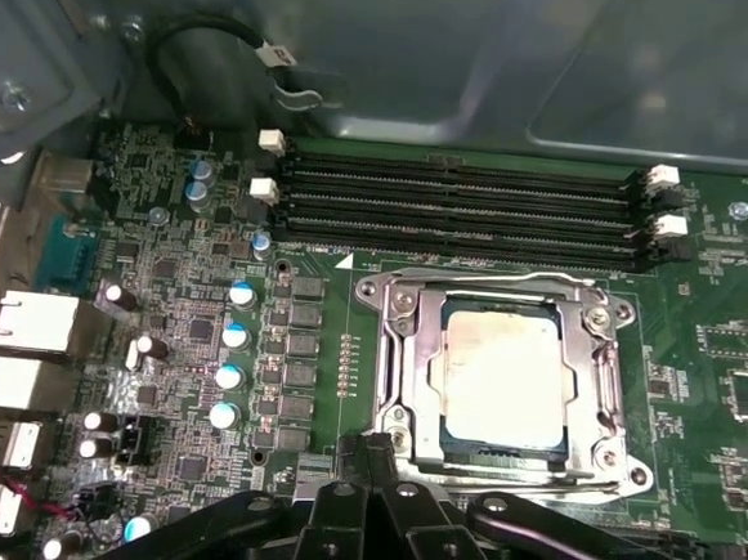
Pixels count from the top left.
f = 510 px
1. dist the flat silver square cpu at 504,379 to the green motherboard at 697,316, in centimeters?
8.3 cm.
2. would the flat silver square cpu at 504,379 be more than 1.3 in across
Yep.
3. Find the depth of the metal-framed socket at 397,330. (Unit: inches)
7.1 in.
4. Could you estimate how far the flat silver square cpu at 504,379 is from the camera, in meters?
0.172 m.
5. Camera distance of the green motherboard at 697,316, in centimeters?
18.9 cm.
